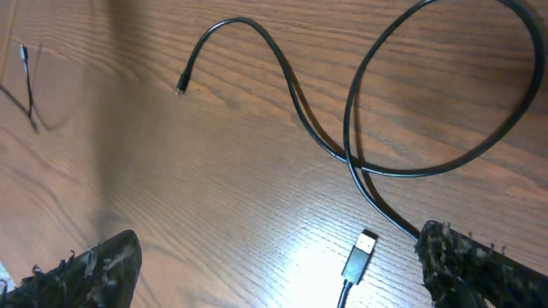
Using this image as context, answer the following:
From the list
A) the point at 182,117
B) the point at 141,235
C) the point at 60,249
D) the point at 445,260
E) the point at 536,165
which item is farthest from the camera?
the point at 60,249

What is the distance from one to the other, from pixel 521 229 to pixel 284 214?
16.7 centimetres

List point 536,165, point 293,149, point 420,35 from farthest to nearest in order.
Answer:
point 293,149 → point 420,35 → point 536,165

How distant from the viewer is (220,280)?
0.945ft

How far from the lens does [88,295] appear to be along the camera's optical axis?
0.072 m

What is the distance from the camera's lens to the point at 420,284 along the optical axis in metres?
0.198

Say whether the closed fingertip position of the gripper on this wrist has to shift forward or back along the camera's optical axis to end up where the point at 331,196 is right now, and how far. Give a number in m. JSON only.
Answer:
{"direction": "forward", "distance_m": 0.140}

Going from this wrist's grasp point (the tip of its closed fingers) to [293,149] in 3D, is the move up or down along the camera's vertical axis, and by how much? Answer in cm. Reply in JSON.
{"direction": "up", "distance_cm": 3.8}

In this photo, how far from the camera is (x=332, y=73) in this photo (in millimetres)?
240

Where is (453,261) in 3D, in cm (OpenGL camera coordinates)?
(5.1, -3.1, -7.7)

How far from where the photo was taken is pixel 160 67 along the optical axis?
1.161ft

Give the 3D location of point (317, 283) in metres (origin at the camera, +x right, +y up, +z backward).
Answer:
(0.039, -0.112, -0.236)

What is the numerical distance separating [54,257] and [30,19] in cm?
48.6

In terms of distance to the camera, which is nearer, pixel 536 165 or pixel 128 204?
pixel 536 165

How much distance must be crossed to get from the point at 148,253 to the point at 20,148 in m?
0.435

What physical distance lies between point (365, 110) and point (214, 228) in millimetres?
192

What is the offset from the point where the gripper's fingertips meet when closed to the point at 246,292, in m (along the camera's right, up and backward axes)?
(-0.025, -0.102, -0.177)

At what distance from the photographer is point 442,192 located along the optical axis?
195 mm

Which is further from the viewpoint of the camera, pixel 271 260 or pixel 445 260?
pixel 271 260

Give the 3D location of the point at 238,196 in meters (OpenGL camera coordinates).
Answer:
(-0.033, -0.045, -0.283)

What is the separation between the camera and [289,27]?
263 millimetres

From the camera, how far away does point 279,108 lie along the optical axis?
0.866 ft

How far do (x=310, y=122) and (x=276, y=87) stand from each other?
0.050 meters

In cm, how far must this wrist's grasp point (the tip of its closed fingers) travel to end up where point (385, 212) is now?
14.3

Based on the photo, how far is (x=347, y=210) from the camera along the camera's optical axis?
22.7 cm

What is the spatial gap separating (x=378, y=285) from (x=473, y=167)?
0.361 ft

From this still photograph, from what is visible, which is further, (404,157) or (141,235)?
(141,235)
